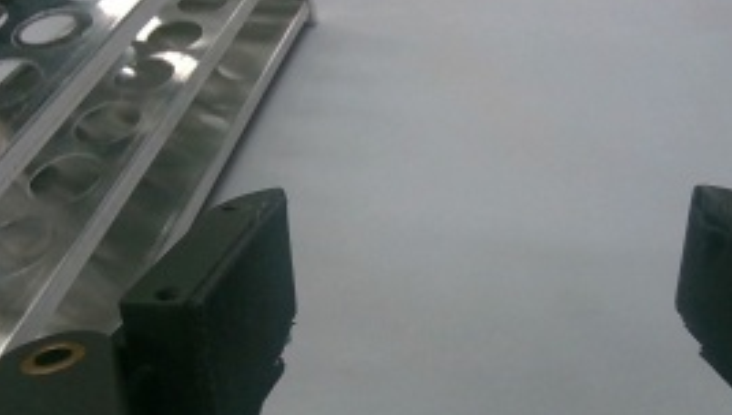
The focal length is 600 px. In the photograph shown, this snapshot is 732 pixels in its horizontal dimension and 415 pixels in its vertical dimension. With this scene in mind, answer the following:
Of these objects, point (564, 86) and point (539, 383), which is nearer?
point (539, 383)

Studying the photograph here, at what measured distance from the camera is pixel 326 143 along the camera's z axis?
9.35 inches

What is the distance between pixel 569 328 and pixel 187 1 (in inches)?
6.97

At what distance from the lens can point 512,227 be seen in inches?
7.78

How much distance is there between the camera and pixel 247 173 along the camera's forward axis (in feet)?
0.756

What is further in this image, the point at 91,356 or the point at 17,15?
the point at 17,15

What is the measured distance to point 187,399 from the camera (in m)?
0.074

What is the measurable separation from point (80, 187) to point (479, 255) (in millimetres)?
116

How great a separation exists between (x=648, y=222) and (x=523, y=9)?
145 mm

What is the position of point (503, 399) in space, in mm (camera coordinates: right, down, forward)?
(38, 52, 156)

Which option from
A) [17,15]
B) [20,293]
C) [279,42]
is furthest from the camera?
[279,42]

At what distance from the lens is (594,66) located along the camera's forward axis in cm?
25.3

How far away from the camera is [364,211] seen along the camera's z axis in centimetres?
21.0

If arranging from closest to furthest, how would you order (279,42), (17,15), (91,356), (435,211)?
(91,356) → (17,15) → (435,211) → (279,42)

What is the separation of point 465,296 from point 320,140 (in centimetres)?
9.2

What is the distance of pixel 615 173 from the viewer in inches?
8.23

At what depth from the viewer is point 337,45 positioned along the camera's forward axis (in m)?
0.283

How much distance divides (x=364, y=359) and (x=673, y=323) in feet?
0.301

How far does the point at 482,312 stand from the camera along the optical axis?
0.177m

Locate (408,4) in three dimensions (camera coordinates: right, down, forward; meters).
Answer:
(0.022, -0.103, 0.303)

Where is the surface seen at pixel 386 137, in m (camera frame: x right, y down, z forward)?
(0.009, -0.027, 0.236)

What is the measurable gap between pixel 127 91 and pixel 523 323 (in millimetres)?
140

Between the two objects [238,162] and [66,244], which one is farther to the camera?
[238,162]
